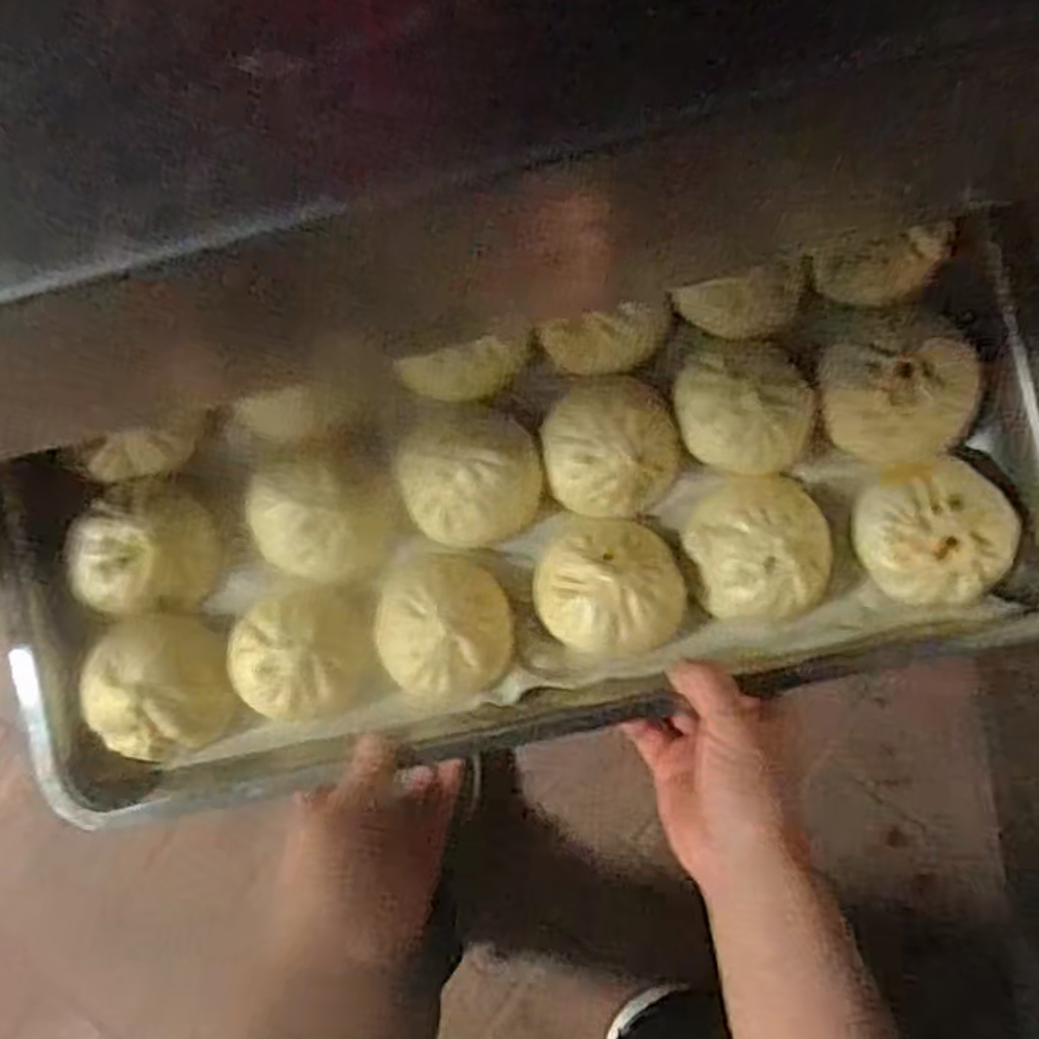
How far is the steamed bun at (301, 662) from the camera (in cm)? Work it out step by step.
Edges: (226, 653), (374, 654)
True size ~ 8.5 cm
Apparent size = sqrt((374 - 226)**2 + (654 - 653)**2) = 148 px
Focal length ~ 880 px
Depth = focal length * true size / apparent size = 880 * 8.5 / 148 = 50.5 cm
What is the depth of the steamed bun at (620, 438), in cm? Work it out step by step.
Edges: (541, 448), (682, 448)
True size ~ 8.2 cm
Apparent size = 682 - 541 = 141 px
Depth = focal length * true size / apparent size = 880 * 8.2 / 141 = 51.2 cm
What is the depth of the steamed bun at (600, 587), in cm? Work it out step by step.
Edges: (532, 586), (687, 587)
True size ~ 9.0 cm
Apparent size = sqrt((687 - 532)**2 + (587 - 586)**2) = 155 px
Depth = focal length * true size / apparent size = 880 * 9.0 / 155 = 51.1 cm
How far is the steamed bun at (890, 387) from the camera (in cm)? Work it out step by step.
Edges: (817, 387), (983, 387)
True size ~ 9.3 cm
Apparent size = 983 - 817 = 166 px
Depth = focal length * true size / apparent size = 880 * 9.3 / 166 = 49.3 cm
